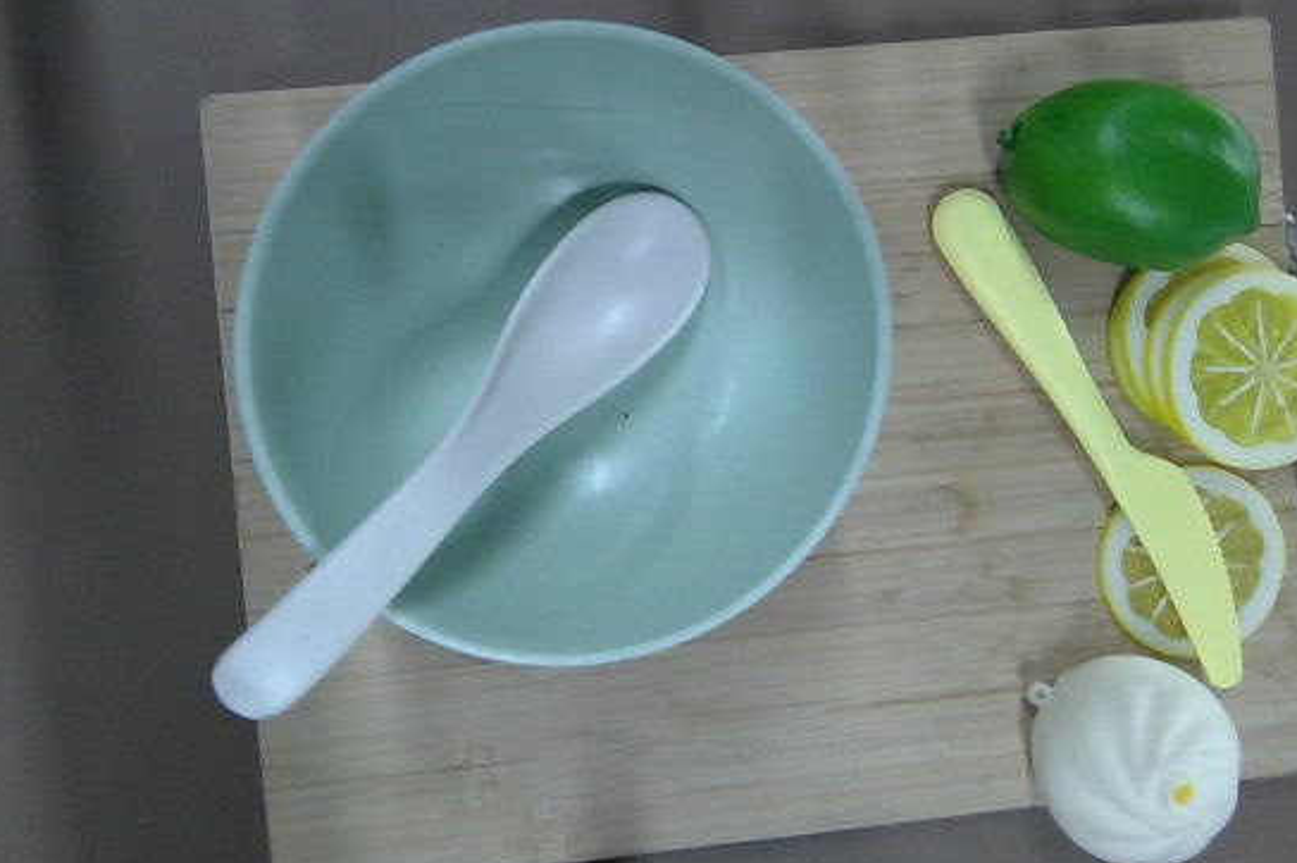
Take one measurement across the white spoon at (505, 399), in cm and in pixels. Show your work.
Physical size ≈ 14.8 cm
Edge pixels: (215, 690), (692, 213)
Size in the image = √((692 − 215)² + (690 − 213)²) = 675 px
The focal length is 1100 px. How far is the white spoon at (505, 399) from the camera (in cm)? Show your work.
Distance from the camera = focal length × physical size ÷ size in the image = 1100 × 14.8 ÷ 675 = 24.1 cm
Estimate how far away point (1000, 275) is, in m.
0.330
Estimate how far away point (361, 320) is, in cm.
25.4
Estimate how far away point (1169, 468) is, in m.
0.335
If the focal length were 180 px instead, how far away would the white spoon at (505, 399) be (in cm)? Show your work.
Distance from the camera = focal length × physical size ÷ size in the image = 180 × 14.8 ÷ 675 = 3.9 cm
